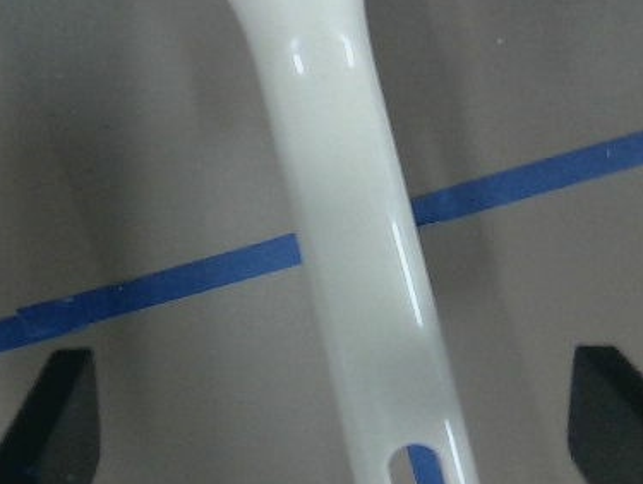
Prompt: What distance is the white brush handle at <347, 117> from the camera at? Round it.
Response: I'd estimate 16 cm.

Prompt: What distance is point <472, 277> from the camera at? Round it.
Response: I'd estimate 24 cm.

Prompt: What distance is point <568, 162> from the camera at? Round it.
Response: I'd estimate 23 cm.

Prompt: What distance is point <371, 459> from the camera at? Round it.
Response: I'd estimate 17 cm.

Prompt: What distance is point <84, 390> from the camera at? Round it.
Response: I'd estimate 13 cm.

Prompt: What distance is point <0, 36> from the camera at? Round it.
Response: I'd estimate 20 cm.

